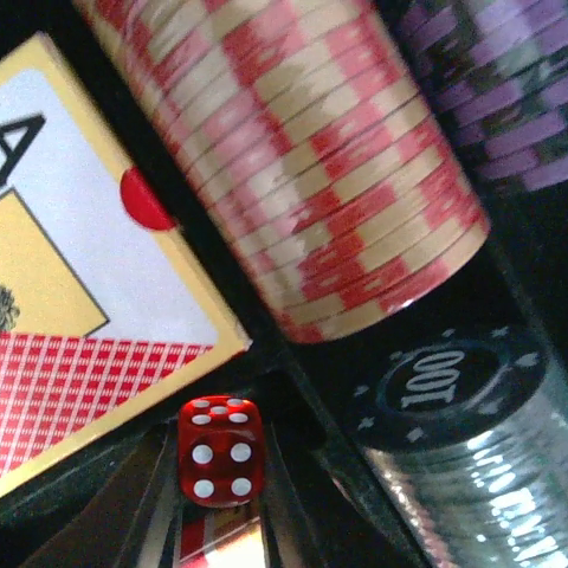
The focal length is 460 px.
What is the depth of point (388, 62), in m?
0.064
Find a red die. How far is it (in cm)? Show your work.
Position in the image: (221, 462)
Edge pixels: (219, 395), (223, 506)
Span in the image = sqrt((223 - 219)^2 + (506 - 395)^2) = 111 px
Real span ≈ 2.0 cm
Depth = focal length * real span / span in the image = 460 * 2.0 / 111 = 8.3 cm
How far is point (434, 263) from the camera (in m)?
0.065
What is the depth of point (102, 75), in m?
0.079
